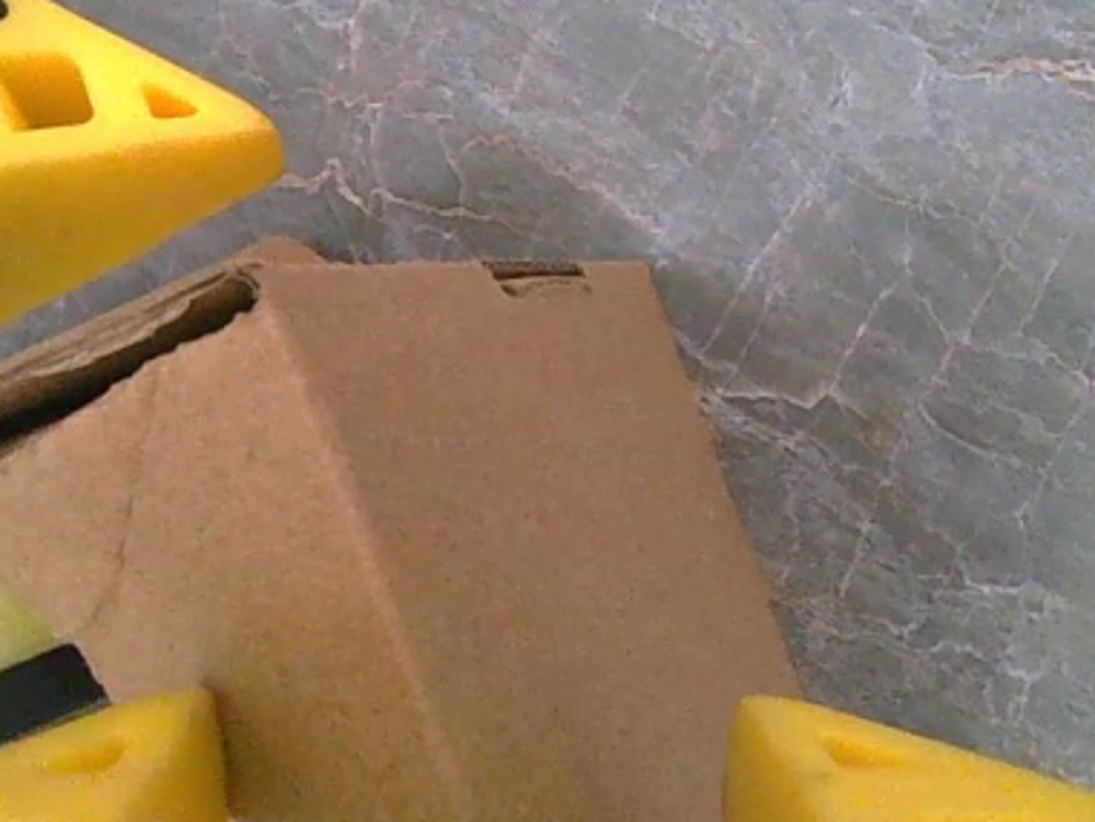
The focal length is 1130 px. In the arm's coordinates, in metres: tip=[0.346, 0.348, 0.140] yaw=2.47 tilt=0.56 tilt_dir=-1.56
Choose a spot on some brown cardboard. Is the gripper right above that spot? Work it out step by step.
Brown cardboard: at (403, 507)
Where the gripper would land: (481, 749)
Error right in the picture ≈ -0.005 m
Error up in the picture ≈ 0.020 m
Picture right, in the arm's axes = (cos(yaw), sin(yaw)) = (cos(2.47), sin(2.47)) = (-0.783, 0.622)
Picture up, in the arm's axes = (-sin(yaw), cos(yaw)) = (-0.622, -0.783)
Move = error right × picture right + error up × picture up = -0.005 × (-0.783, 0.622) + 0.020 × (-0.622, -0.783) = (-0.009, -0.019) m
New position = tip + move = (0.346, 0.348) + (-0.009, -0.019) = (0.337, 0.329) m
Length of the move = √((-0.009)² + (-0.019)²) = 0.021 m
Lined up (within 0.02 m)? 0.021 ≥ 0.02, so no
